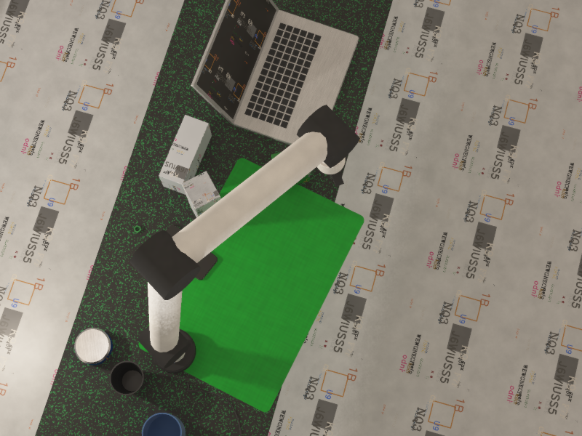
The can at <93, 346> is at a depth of 7 feet.
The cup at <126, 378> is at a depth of 8 feet.
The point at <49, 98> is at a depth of 10 feet.
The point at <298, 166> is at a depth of 6 feet.
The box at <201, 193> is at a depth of 7 feet.
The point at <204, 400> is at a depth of 7 feet.
